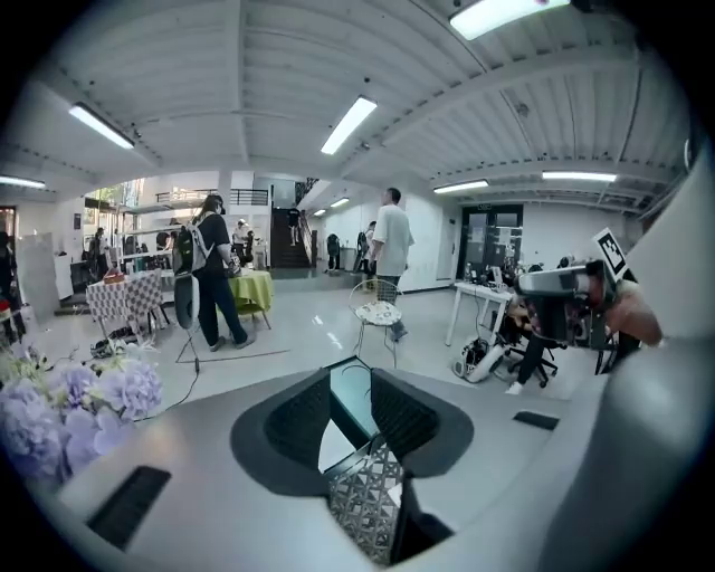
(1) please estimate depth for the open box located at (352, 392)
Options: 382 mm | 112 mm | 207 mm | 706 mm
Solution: 382 mm
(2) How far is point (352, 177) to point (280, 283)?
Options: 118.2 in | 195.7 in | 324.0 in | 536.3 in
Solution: 118.2 in
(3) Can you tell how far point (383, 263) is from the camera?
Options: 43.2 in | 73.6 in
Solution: 73.6 in
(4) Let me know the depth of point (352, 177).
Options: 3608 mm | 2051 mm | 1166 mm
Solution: 3608 mm
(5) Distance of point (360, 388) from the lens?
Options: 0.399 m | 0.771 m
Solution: 0.399 m
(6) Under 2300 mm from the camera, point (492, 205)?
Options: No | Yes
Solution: No
